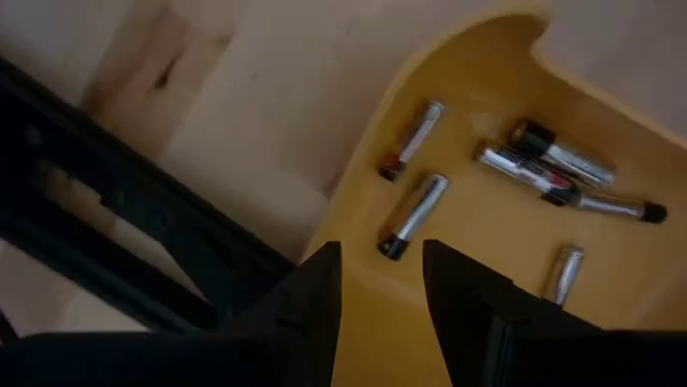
If the yellow tray near (495, 84) were knocked straight sideways toward the closer of the photo's left and right edges, which edge would it head for, right or left?
(1) right
(2) left
(1) right
If the camera had to dodge the silver battery near (569, 259), which way should it dodge, right or left?
(1) right
(2) left
(2) left
After turning this image a quarter turn counterclockwise, is the silver-and-black battery near (419, 205) below or above the silver battery near (569, 259)?
(1) above
(2) below
(2) below
